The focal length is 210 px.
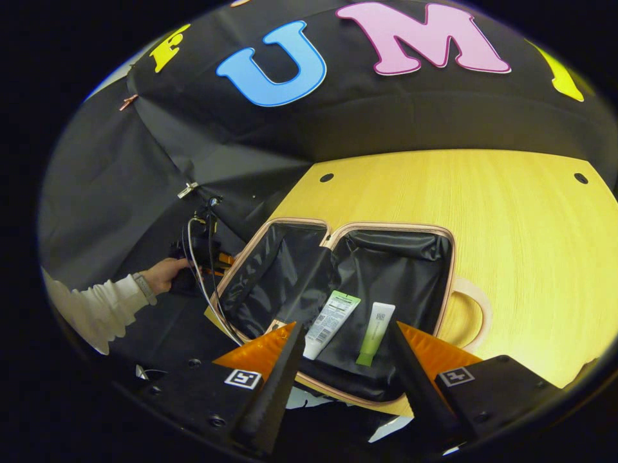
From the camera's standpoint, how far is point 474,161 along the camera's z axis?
1.348 ft

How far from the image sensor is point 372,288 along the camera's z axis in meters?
0.334

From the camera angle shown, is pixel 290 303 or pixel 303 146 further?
pixel 303 146

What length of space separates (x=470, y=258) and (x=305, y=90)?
24.82 inches

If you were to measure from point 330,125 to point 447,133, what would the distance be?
1.189 feet

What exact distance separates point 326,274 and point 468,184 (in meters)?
0.422

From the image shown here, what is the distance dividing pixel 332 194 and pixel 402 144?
0.965 ft

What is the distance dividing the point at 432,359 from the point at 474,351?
24.4 cm

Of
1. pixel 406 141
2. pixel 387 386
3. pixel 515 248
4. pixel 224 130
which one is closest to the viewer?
pixel 387 386

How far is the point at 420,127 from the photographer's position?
0.456 m

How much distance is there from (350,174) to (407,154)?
21.2cm

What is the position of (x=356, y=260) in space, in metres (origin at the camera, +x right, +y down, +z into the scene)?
(0.093, 0.064, 0.393)

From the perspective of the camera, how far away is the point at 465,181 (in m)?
0.389

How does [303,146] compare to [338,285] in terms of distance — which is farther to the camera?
[303,146]

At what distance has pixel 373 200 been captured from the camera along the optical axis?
1.713 feet

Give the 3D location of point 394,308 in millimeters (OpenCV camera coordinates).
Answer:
(132, 140, 283)

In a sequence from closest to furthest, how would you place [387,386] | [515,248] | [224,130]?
1. [387,386]
2. [515,248]
3. [224,130]

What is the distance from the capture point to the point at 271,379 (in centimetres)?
6.8

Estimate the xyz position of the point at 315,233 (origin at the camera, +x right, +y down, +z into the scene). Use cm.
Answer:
(1.3, 0.5, 42.6)

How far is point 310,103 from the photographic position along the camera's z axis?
0.507m

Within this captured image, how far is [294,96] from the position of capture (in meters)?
0.489

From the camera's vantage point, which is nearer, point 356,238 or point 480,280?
point 480,280

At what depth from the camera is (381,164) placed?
0.606 metres
